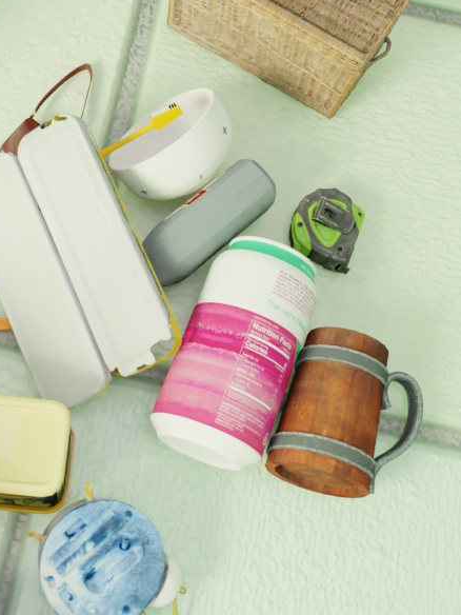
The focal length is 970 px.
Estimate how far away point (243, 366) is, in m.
0.699
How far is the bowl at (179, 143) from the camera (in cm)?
79.6
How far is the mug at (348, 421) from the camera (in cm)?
74.7
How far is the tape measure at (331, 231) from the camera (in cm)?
81.7
